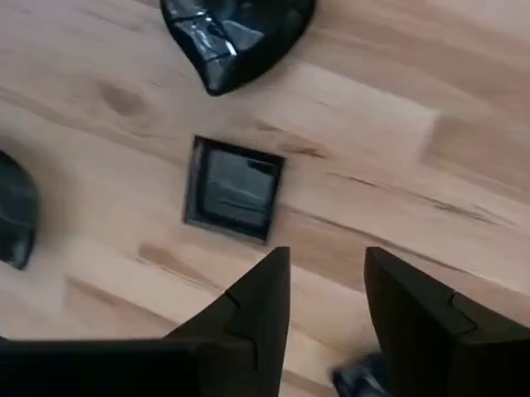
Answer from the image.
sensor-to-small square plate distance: 0.242 metres
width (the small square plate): 0.063 metres
